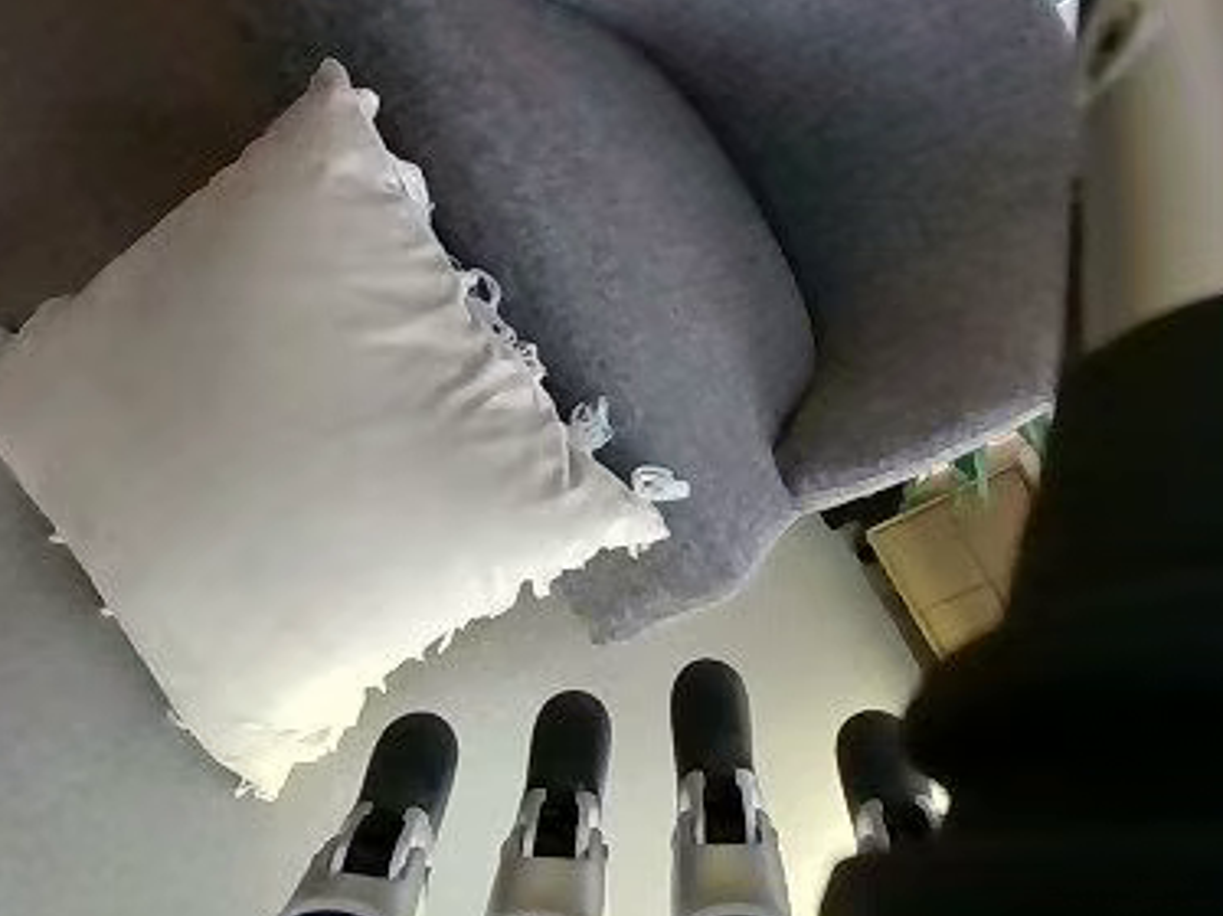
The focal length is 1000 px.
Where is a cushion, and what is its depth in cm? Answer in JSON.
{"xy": [305, 462], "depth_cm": 69.3}
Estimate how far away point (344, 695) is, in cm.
77.9
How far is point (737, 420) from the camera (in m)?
0.914
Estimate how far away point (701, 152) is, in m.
1.160
